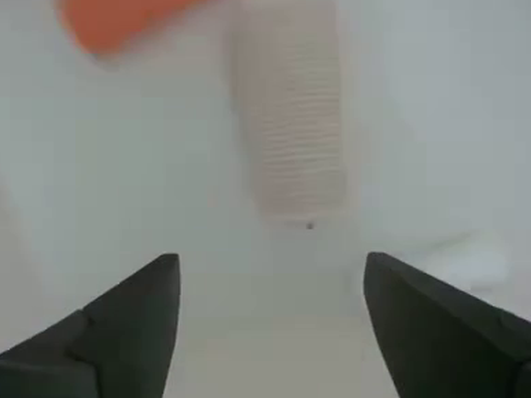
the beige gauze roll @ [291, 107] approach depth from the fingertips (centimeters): 12.9
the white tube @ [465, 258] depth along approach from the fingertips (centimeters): 12.6
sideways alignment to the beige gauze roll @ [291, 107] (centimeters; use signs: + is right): +2.0
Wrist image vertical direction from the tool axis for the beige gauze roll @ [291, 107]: up
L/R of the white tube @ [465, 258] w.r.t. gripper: right
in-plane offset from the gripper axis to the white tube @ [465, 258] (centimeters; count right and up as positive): [+12.2, -6.7]
